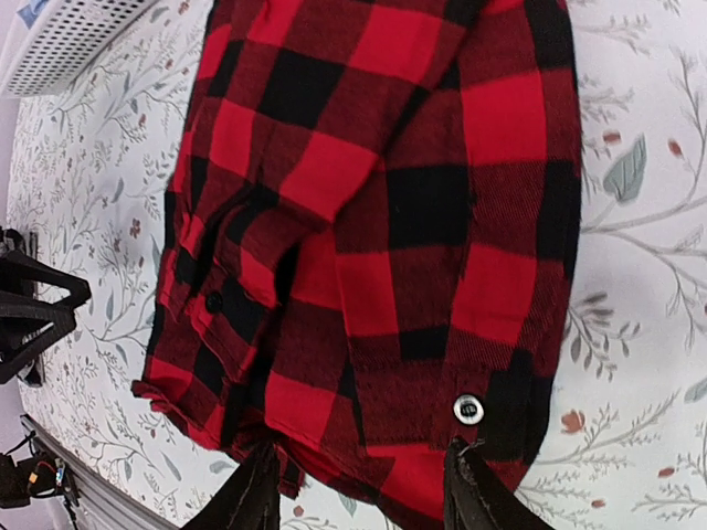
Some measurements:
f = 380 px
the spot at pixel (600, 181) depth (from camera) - 13.3 cm
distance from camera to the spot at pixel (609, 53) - 12.6 cm
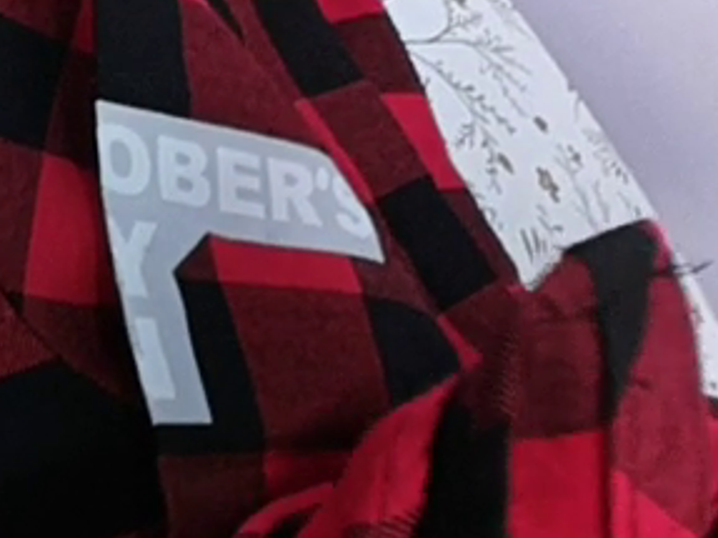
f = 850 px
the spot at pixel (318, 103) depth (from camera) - 26.3 cm
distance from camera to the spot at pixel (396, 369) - 19.4 cm
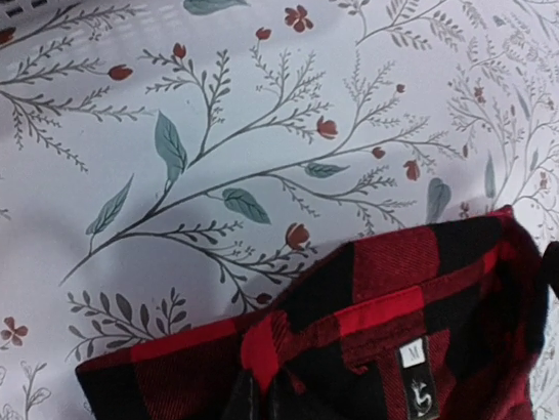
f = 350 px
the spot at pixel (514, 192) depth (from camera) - 22.0 cm
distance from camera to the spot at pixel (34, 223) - 11.3 cm
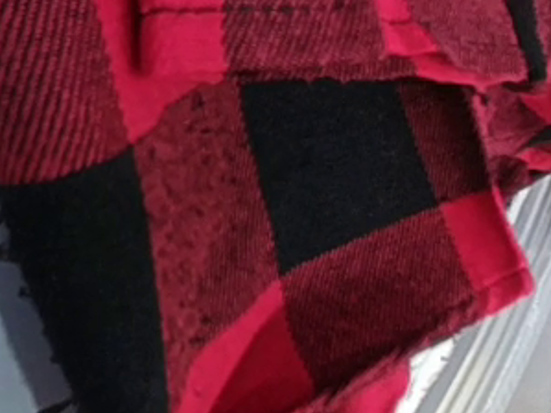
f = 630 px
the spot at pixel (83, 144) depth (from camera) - 6.3 cm
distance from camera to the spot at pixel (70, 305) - 6.6 cm
